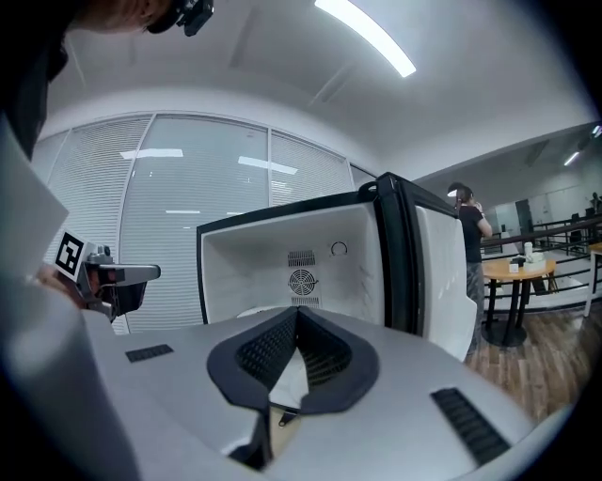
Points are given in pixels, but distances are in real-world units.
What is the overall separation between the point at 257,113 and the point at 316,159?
0.84 m

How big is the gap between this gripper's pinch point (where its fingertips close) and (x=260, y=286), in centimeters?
41.8

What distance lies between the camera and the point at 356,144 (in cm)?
203.0

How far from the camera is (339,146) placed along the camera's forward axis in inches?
69.31

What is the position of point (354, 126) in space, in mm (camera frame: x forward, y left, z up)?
(2111, -971, 2058)

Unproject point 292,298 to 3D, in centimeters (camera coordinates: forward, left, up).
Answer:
(44.8, 2.9, -19.7)

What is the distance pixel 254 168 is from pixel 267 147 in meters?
0.29

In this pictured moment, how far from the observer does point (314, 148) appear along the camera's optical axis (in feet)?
4.98

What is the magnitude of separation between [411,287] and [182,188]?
125.4 centimetres

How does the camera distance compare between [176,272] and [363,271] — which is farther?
[176,272]

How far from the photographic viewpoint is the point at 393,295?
170 millimetres

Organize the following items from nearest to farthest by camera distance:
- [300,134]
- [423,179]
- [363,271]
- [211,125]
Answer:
[363,271] < [211,125] < [300,134] < [423,179]

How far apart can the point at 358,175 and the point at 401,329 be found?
2211 millimetres

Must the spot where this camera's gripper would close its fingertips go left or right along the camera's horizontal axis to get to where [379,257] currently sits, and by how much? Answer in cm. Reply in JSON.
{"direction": "right", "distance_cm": 12.5}

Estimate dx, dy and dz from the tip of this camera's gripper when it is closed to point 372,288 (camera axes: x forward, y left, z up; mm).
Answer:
(109, -127, -31)

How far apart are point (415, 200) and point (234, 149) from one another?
4.388 ft

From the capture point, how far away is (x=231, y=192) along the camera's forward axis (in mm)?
991

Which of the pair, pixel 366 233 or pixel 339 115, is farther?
pixel 339 115

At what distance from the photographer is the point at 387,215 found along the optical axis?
176mm

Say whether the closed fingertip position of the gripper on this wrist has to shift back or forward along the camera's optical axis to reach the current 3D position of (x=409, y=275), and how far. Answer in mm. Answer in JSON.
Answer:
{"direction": "forward", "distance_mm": 45}

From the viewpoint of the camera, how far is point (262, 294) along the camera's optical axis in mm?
480

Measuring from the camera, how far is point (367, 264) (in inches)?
9.70

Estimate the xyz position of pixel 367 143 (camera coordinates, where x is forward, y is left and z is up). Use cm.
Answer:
(222.1, -123.7, 178.5)

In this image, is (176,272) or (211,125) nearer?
(176,272)

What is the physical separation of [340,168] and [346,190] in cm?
30.7

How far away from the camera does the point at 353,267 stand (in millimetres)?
399

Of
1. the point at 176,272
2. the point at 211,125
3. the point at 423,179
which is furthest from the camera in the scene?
the point at 423,179
